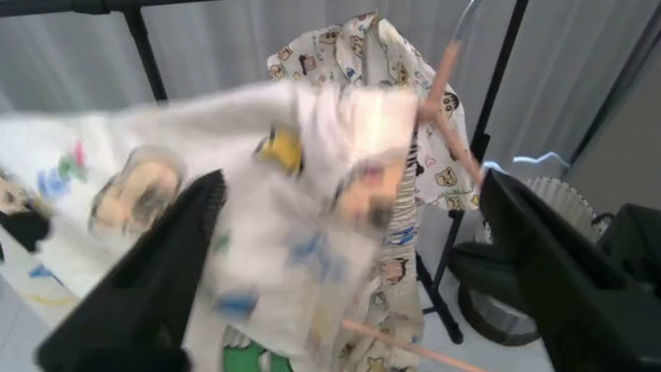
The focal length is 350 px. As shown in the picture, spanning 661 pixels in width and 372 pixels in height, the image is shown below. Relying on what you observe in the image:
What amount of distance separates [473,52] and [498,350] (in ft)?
3.68

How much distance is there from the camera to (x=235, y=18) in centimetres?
107.6

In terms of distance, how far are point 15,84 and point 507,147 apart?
2.04 metres

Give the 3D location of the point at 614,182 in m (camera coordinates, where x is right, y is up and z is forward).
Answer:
(1.254, 0.014, 1.547)

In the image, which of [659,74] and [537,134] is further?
[537,134]

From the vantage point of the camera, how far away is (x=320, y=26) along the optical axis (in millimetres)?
1153

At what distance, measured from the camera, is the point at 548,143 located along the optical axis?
1.92 meters

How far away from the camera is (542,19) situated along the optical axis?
54.80 inches

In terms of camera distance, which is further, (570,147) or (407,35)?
(570,147)

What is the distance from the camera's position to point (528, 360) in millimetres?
1159

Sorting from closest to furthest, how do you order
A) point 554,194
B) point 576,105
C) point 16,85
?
point 16,85 < point 554,194 < point 576,105

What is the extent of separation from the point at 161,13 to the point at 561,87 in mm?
1720

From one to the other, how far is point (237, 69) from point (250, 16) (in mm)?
179

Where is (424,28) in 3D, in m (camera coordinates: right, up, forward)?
(0.336, 0.564, 1.255)

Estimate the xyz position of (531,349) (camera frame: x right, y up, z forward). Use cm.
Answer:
(68.4, -56.0, 118.1)

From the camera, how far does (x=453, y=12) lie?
1247 mm

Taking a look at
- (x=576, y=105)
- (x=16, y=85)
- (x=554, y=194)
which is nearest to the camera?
(x=16, y=85)

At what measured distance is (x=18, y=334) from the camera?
3.996ft

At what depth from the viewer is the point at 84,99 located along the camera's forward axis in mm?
1111

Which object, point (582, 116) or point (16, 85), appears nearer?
point (16, 85)

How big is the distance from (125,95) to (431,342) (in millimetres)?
1334

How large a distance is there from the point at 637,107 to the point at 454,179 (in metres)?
1.20

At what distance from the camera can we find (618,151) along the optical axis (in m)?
1.50
